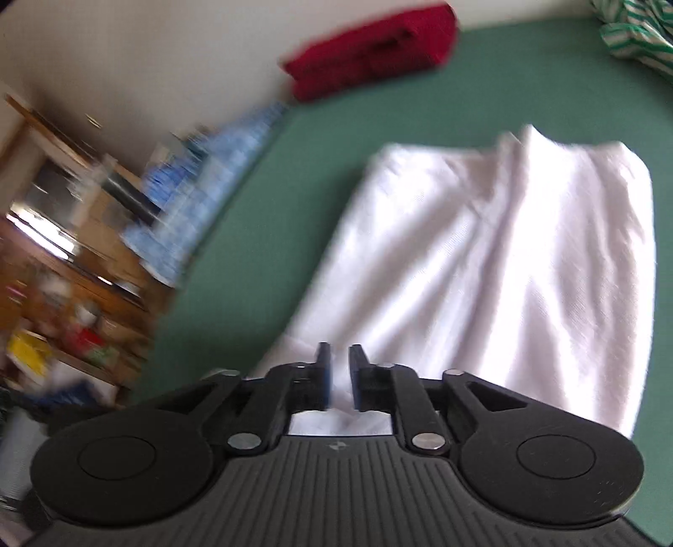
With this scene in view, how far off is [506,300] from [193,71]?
94.2 centimetres

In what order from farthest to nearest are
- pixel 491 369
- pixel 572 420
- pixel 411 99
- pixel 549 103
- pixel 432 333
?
1. pixel 411 99
2. pixel 549 103
3. pixel 432 333
4. pixel 491 369
5. pixel 572 420

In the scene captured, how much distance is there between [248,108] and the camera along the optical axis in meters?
0.781

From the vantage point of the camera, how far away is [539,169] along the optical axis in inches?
6.63

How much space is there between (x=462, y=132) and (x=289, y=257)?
7.73 inches

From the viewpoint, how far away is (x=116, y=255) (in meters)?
1.070

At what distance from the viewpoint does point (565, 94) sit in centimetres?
19.0

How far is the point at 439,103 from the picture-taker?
0.279 m

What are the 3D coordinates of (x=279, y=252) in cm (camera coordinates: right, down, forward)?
(-5.4, -2.1, 29.8)

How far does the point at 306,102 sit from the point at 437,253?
429mm

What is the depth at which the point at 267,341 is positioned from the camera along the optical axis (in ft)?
0.813

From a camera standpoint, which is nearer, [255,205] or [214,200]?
[255,205]

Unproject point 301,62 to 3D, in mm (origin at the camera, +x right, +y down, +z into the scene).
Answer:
(-55, -336, 410)

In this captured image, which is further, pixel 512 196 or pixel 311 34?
pixel 311 34

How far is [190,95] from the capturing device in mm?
795

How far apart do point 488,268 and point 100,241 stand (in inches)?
53.23

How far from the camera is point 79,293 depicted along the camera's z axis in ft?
5.274

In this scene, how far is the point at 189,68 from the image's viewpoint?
0.678m

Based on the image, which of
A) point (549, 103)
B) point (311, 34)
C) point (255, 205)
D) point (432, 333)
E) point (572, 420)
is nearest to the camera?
point (572, 420)

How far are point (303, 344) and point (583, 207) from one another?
0.676 feet

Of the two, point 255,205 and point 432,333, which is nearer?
point 432,333

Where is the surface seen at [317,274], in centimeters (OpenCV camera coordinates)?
(-1.5, 0.0, 25.4)

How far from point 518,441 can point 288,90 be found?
2.621 ft
